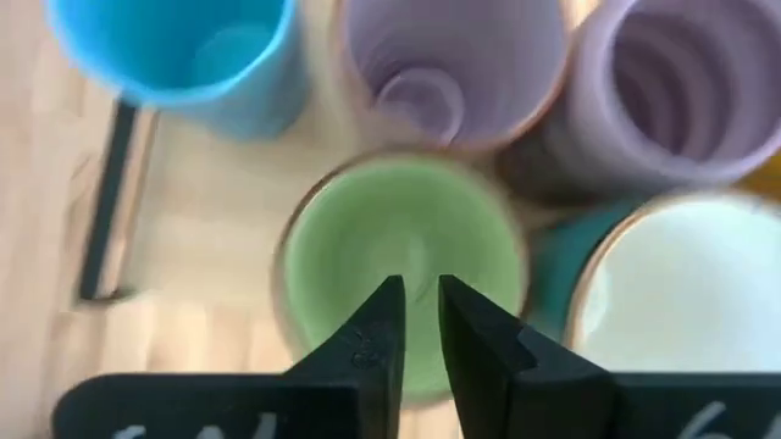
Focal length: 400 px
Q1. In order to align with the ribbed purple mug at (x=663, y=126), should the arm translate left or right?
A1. right

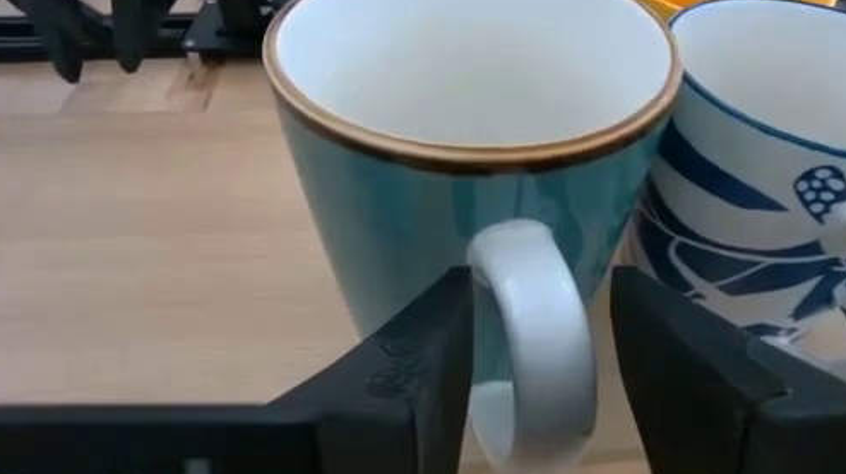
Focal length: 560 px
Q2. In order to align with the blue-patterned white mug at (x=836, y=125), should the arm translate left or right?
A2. right

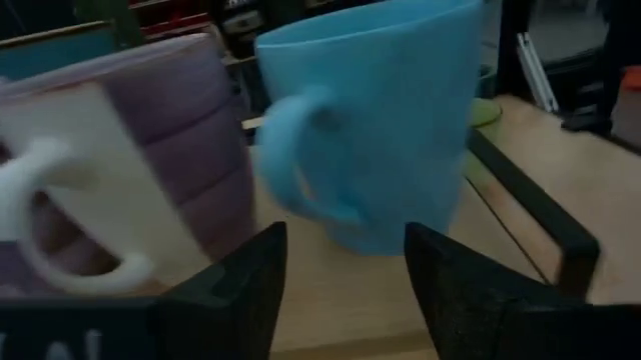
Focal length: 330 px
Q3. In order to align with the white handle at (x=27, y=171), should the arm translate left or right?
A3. left

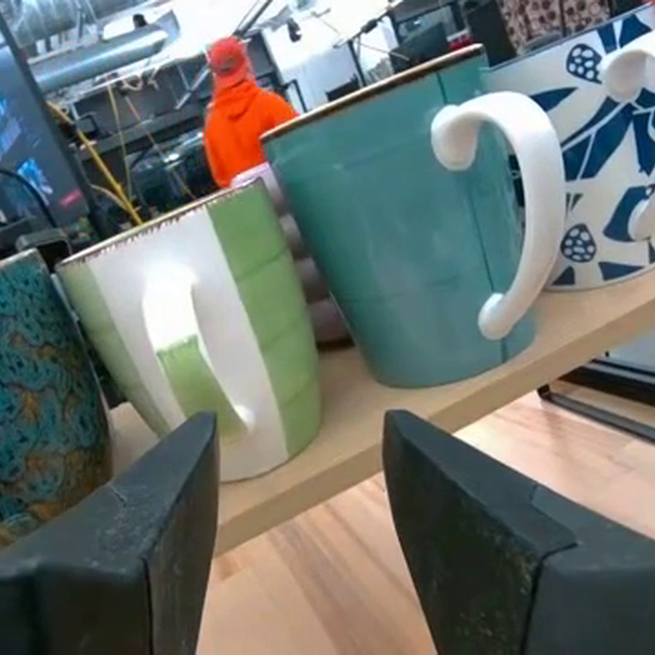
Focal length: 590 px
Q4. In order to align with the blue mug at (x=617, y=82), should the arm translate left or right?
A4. right

